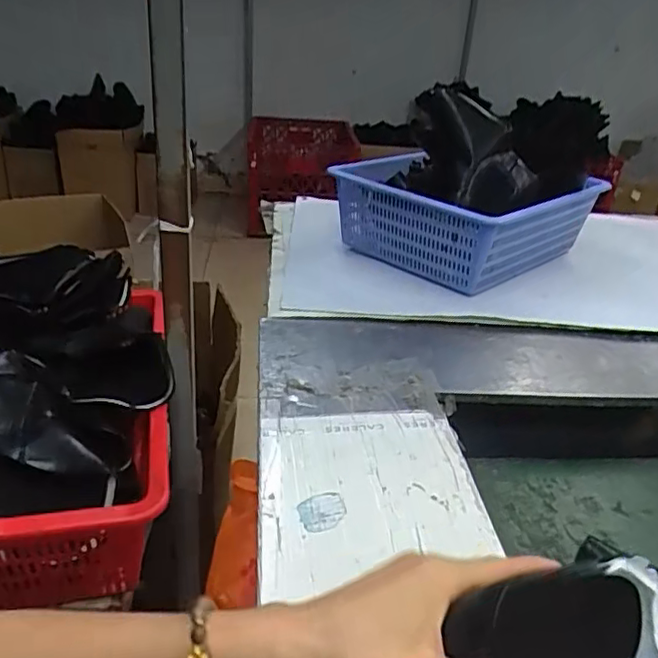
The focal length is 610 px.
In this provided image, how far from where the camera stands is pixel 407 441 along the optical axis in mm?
715

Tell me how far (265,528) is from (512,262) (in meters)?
0.70

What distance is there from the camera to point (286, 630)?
302 millimetres

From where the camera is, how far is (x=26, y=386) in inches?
27.18

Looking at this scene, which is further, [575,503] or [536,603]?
[575,503]

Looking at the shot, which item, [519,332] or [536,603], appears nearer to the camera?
[536,603]

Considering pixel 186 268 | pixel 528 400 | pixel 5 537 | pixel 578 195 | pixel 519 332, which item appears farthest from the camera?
pixel 578 195

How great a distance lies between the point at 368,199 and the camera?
1.08 meters

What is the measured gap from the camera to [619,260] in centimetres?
121.0

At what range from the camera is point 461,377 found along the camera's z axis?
0.86m

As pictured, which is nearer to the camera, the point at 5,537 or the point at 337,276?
the point at 5,537

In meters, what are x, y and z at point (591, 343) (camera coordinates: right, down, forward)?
(0.413, 0.023, 0.953)

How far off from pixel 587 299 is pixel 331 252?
0.49 m

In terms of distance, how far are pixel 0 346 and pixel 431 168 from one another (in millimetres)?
850

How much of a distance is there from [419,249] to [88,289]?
534mm

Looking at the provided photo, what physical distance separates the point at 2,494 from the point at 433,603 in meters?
0.49

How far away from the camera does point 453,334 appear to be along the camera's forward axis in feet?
3.11

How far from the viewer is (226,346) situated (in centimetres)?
171.2

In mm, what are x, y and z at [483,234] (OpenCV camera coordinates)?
(243, -149, 954)

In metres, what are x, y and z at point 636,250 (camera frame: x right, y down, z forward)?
(0.631, -0.161, 1.242)

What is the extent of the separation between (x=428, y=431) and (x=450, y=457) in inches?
1.93

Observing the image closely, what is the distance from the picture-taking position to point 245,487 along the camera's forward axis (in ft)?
3.40

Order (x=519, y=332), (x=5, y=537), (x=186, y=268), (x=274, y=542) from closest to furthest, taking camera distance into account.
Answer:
(x=5, y=537) → (x=274, y=542) → (x=186, y=268) → (x=519, y=332)
